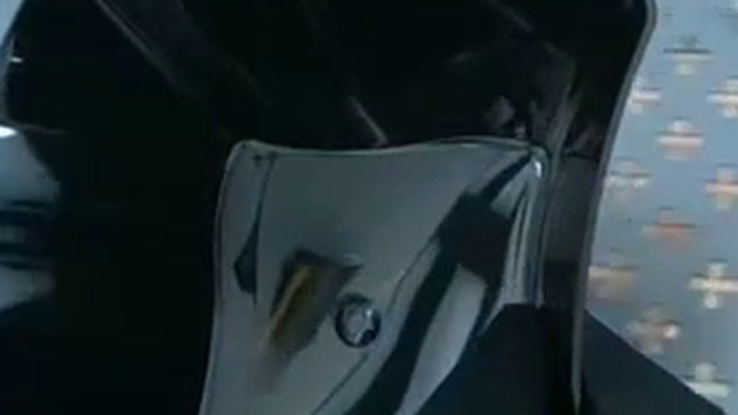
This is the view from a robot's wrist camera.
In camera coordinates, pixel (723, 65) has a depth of 13.9 centimetres.
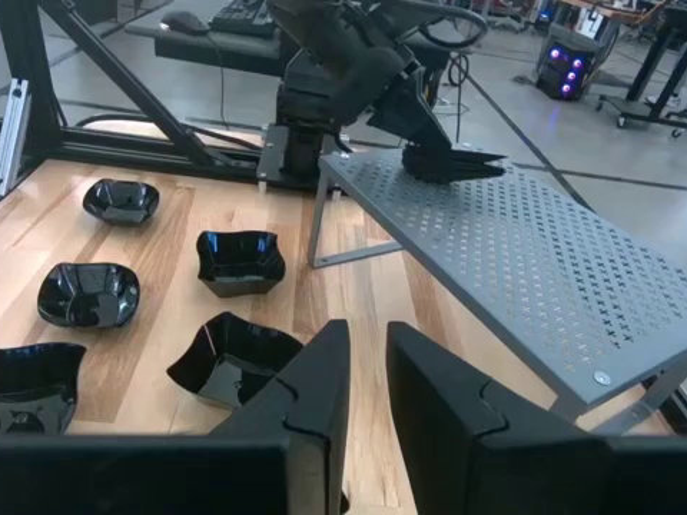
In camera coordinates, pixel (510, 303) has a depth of 32.9 centimetres.
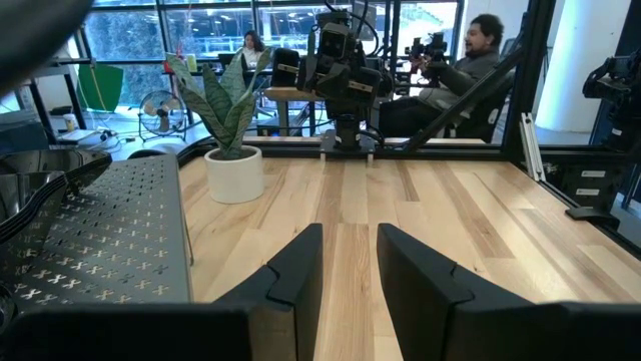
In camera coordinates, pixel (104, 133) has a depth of 417.8 centimetres.
